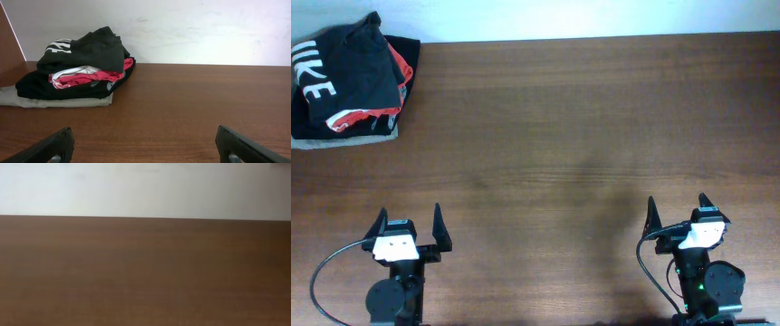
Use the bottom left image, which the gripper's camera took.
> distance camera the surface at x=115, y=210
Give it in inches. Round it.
24 in
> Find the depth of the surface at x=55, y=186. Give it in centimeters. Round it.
57 cm
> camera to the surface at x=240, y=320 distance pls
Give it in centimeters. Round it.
35 cm
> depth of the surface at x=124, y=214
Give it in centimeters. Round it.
62 cm
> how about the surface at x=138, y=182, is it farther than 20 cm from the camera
yes
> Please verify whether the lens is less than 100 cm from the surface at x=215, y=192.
yes
